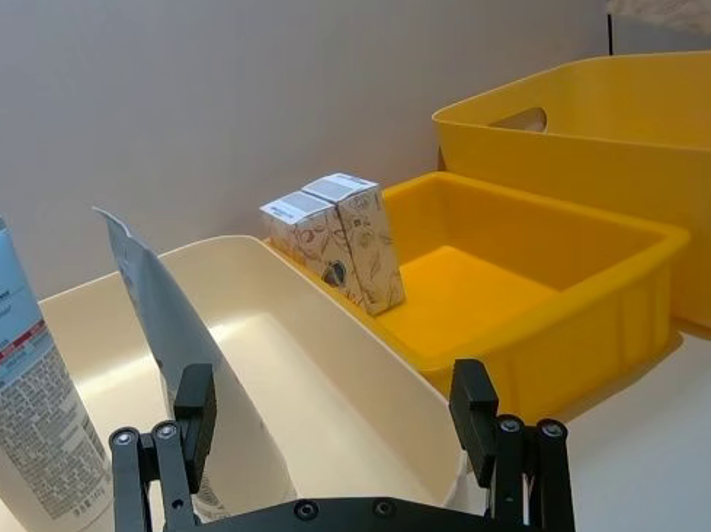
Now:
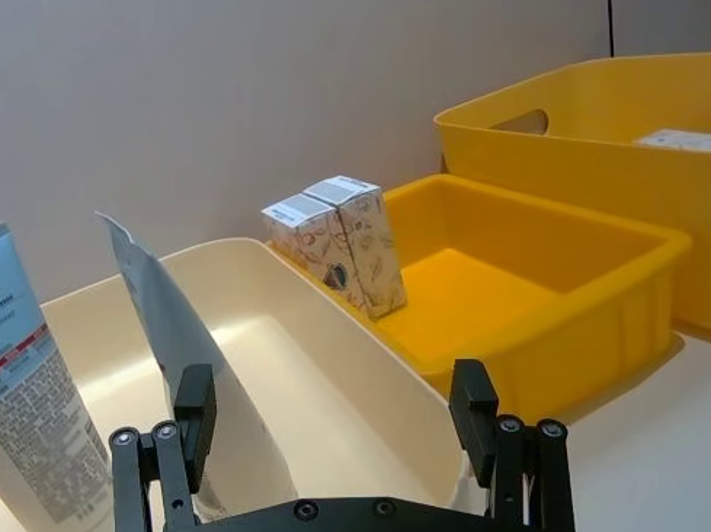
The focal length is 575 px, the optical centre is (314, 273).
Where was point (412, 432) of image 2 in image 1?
[410, 428]
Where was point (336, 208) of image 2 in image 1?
[335, 205]
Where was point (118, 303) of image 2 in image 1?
[116, 299]
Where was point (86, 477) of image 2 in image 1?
[83, 473]
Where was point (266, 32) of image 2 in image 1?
[265, 28]
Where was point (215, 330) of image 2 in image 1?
[214, 327]
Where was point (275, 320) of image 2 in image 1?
[273, 317]
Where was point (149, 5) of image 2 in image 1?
[147, 0]
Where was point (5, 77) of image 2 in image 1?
[2, 73]
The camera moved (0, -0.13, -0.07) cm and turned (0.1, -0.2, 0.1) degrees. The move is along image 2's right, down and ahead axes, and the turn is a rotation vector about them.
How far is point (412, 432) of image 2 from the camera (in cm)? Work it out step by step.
In image 1: (410, 428)
Lens distortion: small
Without the rotation = (410, 428) rotated by (-0.1, 0.2, -0.1) degrees = (412, 429)
Shift in y = 429 - 432 = -3 px, too small to triangulate
Depth ~ 26.7 cm
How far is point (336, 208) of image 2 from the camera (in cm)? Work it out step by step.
In image 1: (335, 205)
Lens distortion: small
Without the rotation = (335, 205) rotated by (-0.1, 0.2, -0.1) degrees = (337, 206)
Shift in y = 206 - 208 = -2 px, too small to triangulate
Depth ~ 39.7 cm
